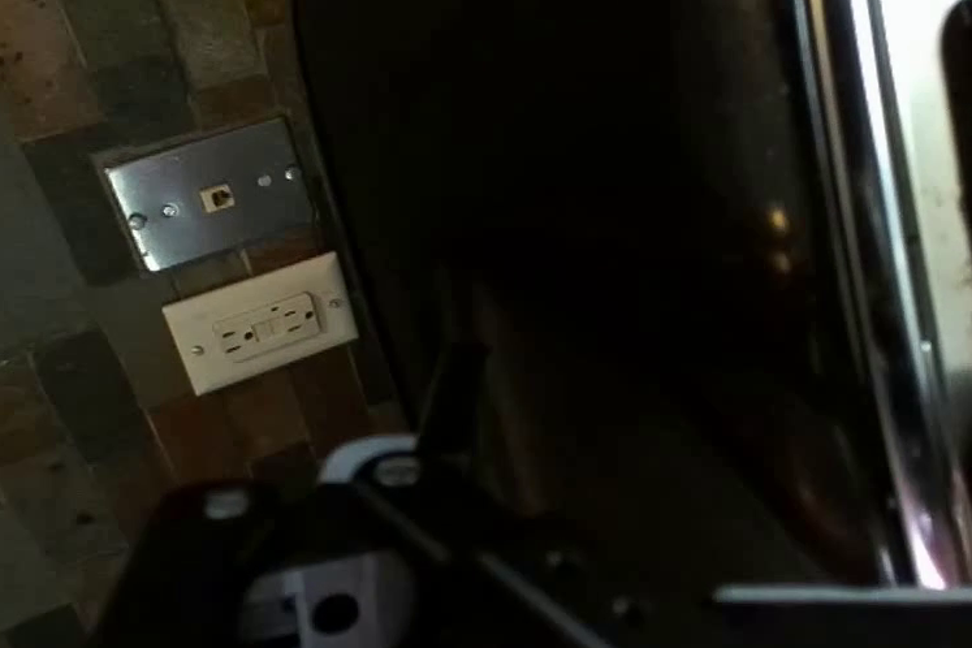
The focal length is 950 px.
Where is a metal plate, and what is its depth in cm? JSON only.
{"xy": [234, 171], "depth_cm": 62.2}
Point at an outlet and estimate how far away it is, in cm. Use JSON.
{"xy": [270, 320], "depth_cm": 67.3}
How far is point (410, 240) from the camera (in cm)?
22.2
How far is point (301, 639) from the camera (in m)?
0.11
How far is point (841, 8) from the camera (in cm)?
12.6
